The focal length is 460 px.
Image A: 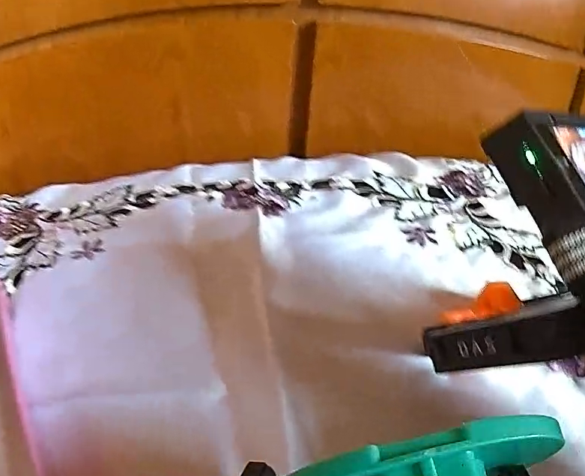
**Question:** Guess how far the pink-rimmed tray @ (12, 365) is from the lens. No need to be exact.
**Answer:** ~22 cm

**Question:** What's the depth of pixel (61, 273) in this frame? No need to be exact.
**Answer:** ~30 cm

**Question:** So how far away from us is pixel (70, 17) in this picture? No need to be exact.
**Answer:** ~40 cm

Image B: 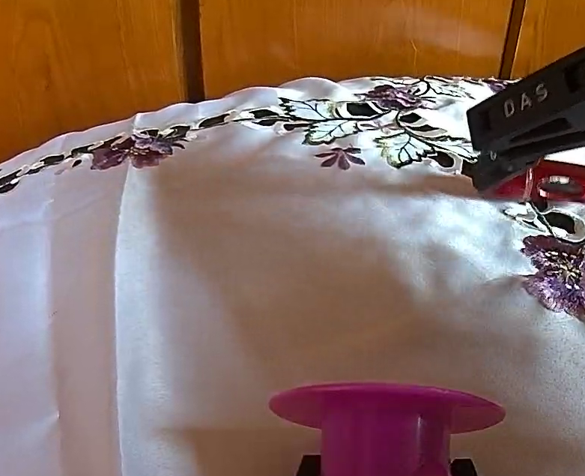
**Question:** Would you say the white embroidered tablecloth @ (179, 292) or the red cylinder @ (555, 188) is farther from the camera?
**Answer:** the red cylinder

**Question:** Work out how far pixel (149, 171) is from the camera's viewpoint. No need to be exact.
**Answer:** ~27 cm

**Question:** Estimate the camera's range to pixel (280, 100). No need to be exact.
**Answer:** ~36 cm

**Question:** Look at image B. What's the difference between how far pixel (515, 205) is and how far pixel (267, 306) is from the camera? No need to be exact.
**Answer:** ~6 cm

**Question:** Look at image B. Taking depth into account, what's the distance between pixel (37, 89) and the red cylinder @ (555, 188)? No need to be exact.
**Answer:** ~42 cm

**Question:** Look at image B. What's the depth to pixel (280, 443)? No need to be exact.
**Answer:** ~12 cm

